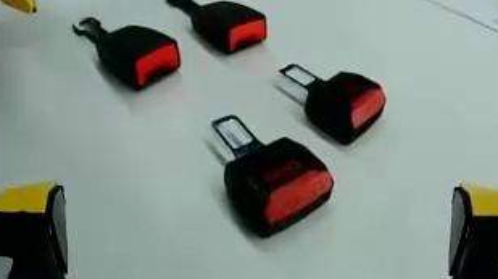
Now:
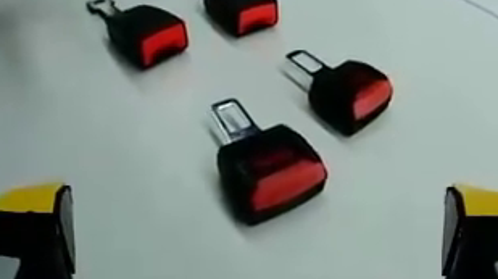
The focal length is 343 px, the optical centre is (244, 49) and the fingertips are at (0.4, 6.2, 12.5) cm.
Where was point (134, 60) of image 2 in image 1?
[127, 81]
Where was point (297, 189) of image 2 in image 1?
[306, 199]
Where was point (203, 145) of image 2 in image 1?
[207, 163]
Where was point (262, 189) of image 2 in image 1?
[274, 201]
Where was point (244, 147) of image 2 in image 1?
[251, 162]
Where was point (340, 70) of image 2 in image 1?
[334, 81]
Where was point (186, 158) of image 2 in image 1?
[189, 177]
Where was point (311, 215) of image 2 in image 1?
[319, 224]
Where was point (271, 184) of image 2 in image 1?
[282, 196]
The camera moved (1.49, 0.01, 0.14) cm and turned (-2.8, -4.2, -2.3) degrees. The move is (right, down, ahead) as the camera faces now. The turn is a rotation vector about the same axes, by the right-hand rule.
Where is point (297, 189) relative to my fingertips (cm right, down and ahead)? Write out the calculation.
In image 1: (306, 199)
Lens distortion: noticeable, but triangulation still works here
With the camera's turn undone = (306, 199) rotated by (2.8, 4.2, 2.3) degrees = (325, 184)
Disparity in x = 325 − 297 = 28 px
Pixels from centre = 325 − 244 = 81 px
Depth = (focal length × move right − pixels from centre × move ahead) / disparity = (343 × 1.49 − 81 × 0.14) / 28 = (511.07 − 11.34) / 28 = 499.73 / 28 = 17.8 cm
Right of the camera ≈ 3.0 cm
Down from the camera ≈ 7.9 cm
From the fingertips = (right, down, depth) − fingertips = (3.0, 7.9, 17.8) − (0.4, 6.2, 12.5) = (2.6, 1.7, 5.3) cm
Between the fingers? no
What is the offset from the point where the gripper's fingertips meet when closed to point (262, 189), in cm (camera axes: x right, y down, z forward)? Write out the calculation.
In image 1: (274, 201)
Lens distortion: noticeable, but triangulation still works here
With the camera's turn undone = (274, 201) rotated by (2.8, 4.2, 2.3) degrees = (293, 184)
Disparity in x = 293 − 262 = 31 px
Pixels from centre = 293 − 244 = 49 px
Depth = (focal length × move right − pixels from centre × move ahead) / disparity = (343 × 1.49 − 49 × 0.14) / 31 = (511.07 − 6.86) / 31 = 504.21 / 31 = 16.3 cm
Right of the camera ≈ 0.9 cm
Down from the camera ≈ 7.1 cm
From the fingertips = (right, down, depth) − fingertips = (0.9, 7.1, 16.3) − (0.4, 6.2, 12.5) = (0.5, 0.9, 3.8) cm
Between the fingers? no
